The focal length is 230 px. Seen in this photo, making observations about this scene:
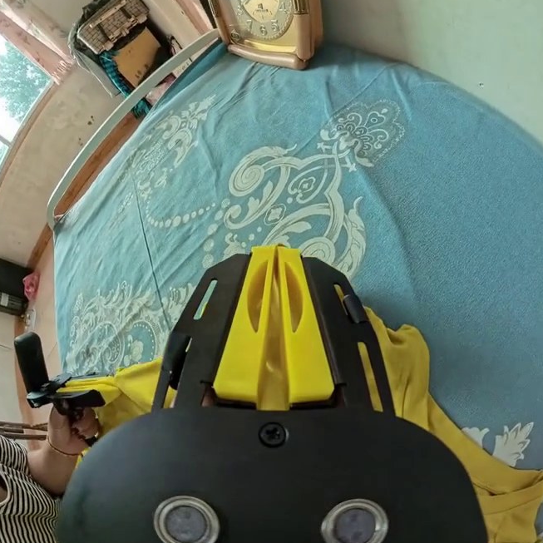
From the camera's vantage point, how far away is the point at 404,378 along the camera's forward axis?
7.42 inches

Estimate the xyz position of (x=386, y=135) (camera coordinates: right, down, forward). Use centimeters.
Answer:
(17.3, -20.1, 28.6)

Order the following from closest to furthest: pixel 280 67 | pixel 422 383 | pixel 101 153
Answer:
pixel 422 383
pixel 280 67
pixel 101 153

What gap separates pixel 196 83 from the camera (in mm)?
580

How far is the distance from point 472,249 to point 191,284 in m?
0.397

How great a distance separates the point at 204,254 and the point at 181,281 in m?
0.062

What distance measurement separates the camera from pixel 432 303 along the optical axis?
216 mm

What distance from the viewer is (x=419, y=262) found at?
0.762ft

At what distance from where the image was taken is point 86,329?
471mm

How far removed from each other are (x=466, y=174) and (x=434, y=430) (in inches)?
12.10

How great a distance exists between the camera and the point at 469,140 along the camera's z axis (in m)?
0.226

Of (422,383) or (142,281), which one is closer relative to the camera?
(422,383)

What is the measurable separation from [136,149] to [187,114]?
0.208 m

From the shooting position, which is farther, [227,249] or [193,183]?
[193,183]

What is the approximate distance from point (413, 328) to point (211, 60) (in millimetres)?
924

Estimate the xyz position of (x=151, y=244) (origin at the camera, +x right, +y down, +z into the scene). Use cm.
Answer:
(-24.5, -5.1, 43.8)

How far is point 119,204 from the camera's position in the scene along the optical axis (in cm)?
54.8

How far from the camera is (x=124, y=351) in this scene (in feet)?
1.301

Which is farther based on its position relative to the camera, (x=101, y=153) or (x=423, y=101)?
(x=101, y=153)

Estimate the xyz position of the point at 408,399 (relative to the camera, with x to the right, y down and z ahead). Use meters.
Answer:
(0.133, 0.127, 0.187)

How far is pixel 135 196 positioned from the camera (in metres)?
0.521

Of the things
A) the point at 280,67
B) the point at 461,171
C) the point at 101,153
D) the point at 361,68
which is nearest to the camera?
the point at 461,171

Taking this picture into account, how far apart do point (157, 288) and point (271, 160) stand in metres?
0.303
